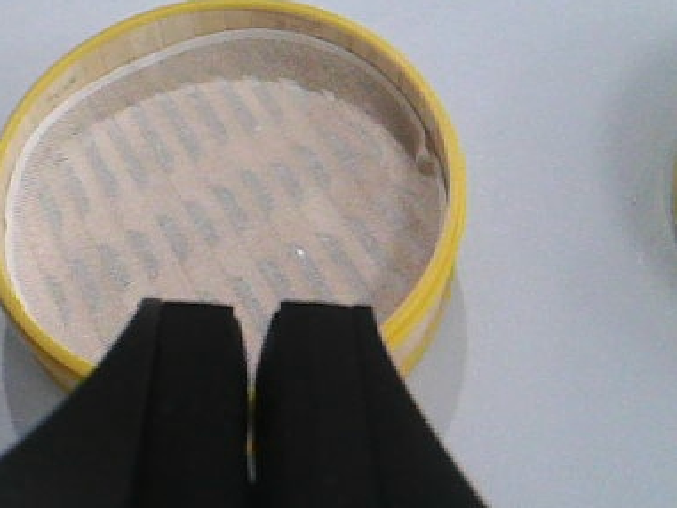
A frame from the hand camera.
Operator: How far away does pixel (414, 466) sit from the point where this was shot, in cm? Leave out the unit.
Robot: 8.6
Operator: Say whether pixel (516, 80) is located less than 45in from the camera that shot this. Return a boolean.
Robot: true
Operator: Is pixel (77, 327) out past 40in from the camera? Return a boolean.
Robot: false
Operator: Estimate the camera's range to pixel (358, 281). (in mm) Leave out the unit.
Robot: 403
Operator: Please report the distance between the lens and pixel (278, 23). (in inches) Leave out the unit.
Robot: 17.7
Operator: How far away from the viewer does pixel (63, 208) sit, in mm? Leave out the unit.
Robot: 423
